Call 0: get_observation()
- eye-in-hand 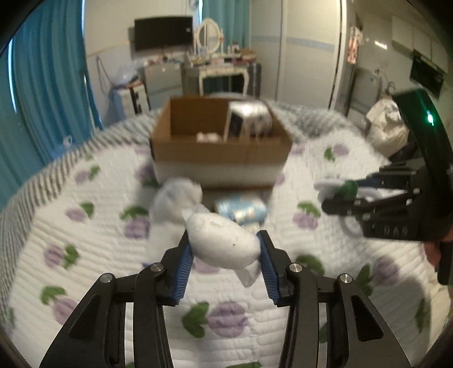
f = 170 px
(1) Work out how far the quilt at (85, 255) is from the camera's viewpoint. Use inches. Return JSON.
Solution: {"result_in": 7.5}
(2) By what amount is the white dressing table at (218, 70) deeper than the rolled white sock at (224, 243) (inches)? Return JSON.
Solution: {"result_in": 62.8}
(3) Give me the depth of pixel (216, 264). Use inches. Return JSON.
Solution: {"result_in": 3.9}
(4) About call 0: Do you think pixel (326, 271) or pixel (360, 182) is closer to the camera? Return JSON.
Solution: {"result": "pixel (360, 182)"}
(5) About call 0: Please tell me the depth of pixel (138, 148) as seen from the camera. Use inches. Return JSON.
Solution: {"result_in": 14.3}
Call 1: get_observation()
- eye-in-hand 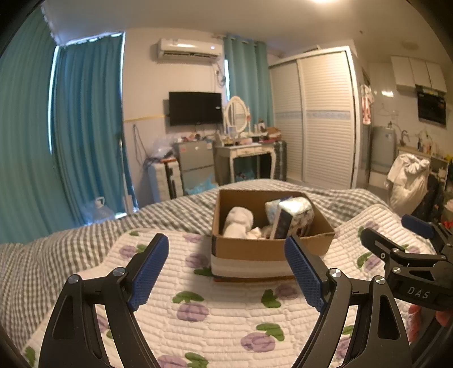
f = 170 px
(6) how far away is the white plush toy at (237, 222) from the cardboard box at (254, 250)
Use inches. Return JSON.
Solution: {"result_in": 4.7}
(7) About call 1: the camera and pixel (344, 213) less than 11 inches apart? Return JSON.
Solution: {"result": false}
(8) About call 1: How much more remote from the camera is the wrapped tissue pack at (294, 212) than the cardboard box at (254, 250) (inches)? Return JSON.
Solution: {"result_in": 2.2}
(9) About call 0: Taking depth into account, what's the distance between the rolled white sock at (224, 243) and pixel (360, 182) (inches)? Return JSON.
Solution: {"result_in": 6.8}
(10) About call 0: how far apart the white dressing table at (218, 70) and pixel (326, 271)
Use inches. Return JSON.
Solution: {"result_in": 83.9}
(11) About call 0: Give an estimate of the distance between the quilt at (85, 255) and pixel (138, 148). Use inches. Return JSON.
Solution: {"result_in": 10.3}
